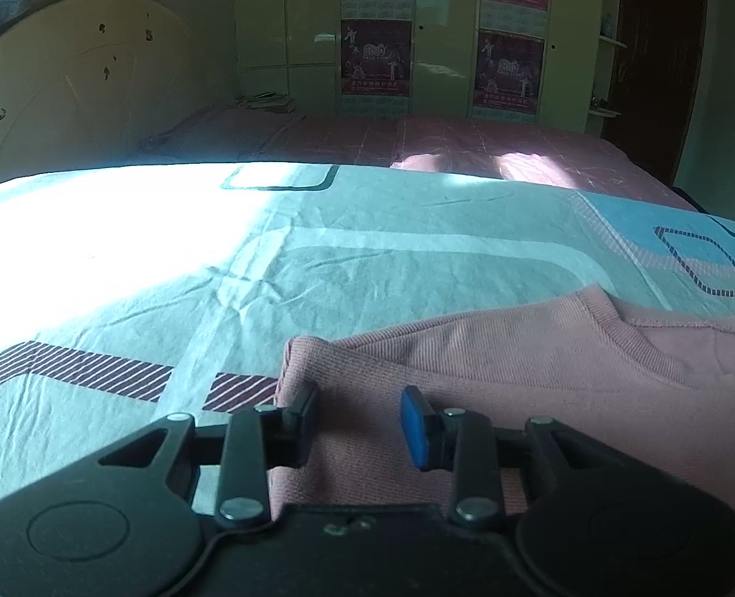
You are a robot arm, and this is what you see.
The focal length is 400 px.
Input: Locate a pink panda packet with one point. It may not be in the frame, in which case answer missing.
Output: missing
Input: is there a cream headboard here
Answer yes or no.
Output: Yes.
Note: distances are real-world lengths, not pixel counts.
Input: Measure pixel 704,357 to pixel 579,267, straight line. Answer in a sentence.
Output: The vector from pixel 704,357 to pixel 579,267 has a length of 109 mm.
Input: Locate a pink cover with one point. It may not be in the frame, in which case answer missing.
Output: 425,145
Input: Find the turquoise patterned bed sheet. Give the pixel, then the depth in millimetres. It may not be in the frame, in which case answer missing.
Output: 317,268, 243 mm
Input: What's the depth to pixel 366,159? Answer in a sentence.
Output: Pixel 366,159 is at a depth of 1193 mm.
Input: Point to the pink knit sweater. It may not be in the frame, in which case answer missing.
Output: 532,365
